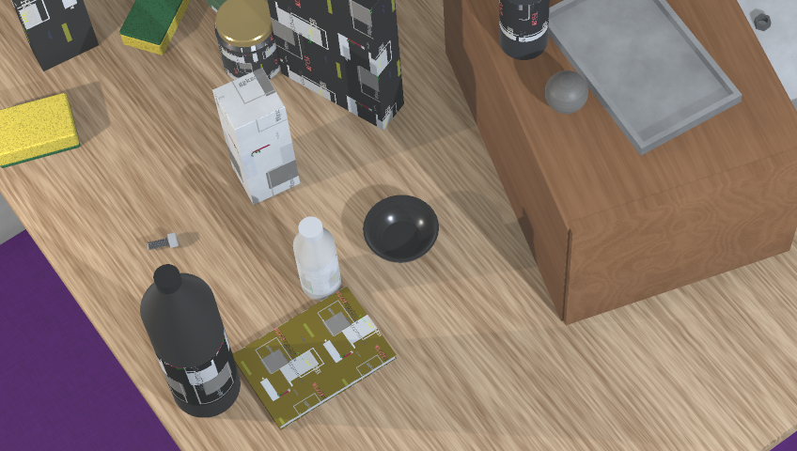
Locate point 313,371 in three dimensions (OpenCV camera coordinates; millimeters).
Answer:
(-108, 186, 2277)

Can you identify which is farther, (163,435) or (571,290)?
(163,435)

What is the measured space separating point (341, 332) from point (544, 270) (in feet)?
0.897

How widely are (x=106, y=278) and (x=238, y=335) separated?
19.9 cm

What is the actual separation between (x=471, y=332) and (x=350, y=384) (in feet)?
0.562

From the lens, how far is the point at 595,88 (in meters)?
2.161

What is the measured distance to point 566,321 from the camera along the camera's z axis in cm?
229.3

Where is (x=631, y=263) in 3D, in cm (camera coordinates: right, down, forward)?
(28.7, 4.7, 220.8)

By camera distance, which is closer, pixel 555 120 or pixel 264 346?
pixel 555 120

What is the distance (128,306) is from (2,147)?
0.965 ft

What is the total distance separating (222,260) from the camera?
7.785 ft

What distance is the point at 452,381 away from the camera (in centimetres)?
227.4

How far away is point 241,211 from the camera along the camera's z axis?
7.898 ft

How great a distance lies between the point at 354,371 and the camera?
2.274 m

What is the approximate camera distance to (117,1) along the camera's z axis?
2.584m

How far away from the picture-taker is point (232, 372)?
222.5 centimetres

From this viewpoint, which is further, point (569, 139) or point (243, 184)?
point (243, 184)
